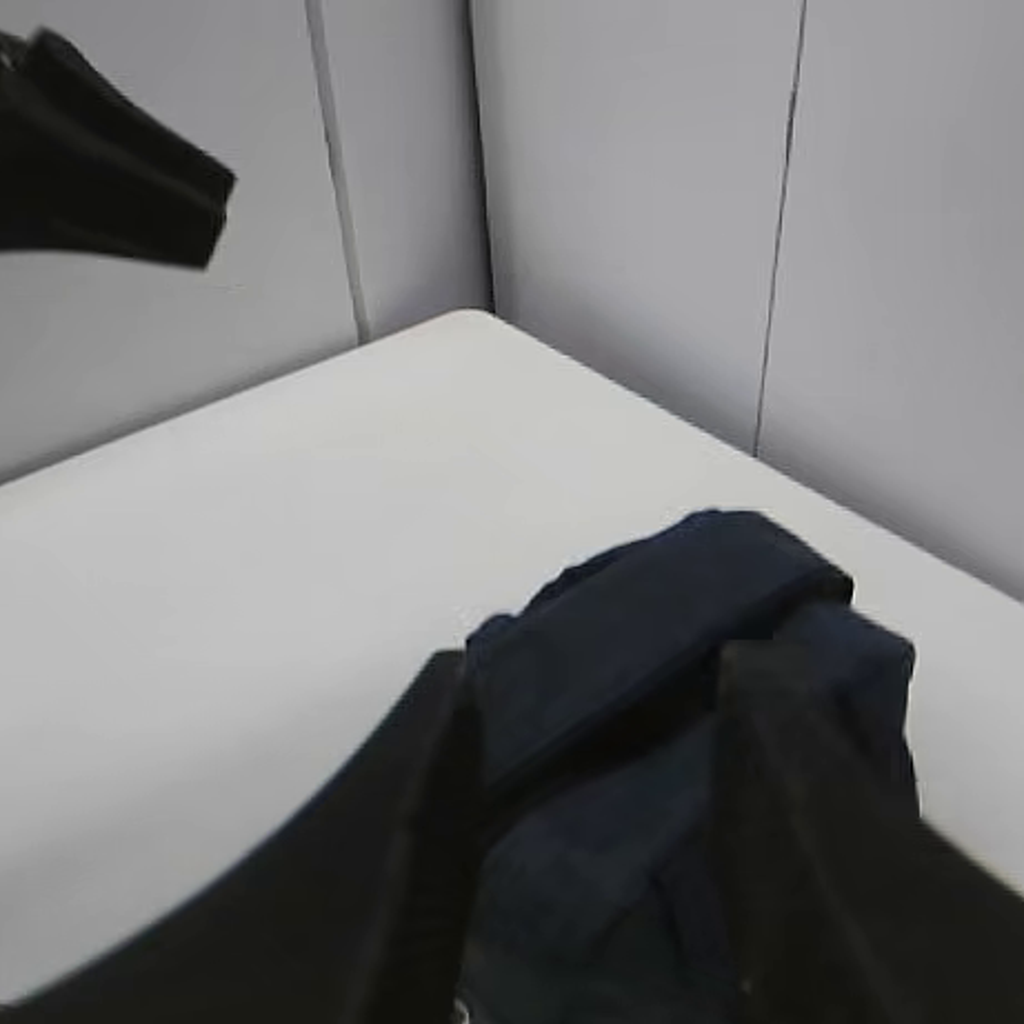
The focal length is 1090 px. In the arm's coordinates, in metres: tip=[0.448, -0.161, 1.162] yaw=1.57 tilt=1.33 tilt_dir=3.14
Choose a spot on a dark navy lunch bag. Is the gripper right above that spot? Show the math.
Dark navy lunch bag: pixel (660, 667)
Spot straight below the gripper: below the picture
Offset right in the picture ≈ 0.031 m
Offset up in the picture ≈ 0.183 m
Picture right, in the arm's axes = (cos(yaw), sin(yaw)) = (cos(1.57), sin(1.57)) = (0.001, 1.000)
Picture up, in the arm's axes = (-sin(yaw), cos(yaw)) = (-1.000, 0.001)
Move = offset right × picture right + offset up × picture up = 0.031 × (0.001, 1.000) + 0.183 × (-1.000, 0.001) = (-0.183, 0.031) m
Target = tip + move = (0.448, -0.161) + (-0.183, 0.031) = (0.265, -0.130) m
Distance to move = √((-0.183)² + 0.031²) = 0.186 m
Lined up (within 0.02 m)? 0.186 ≥ 0.02, so no
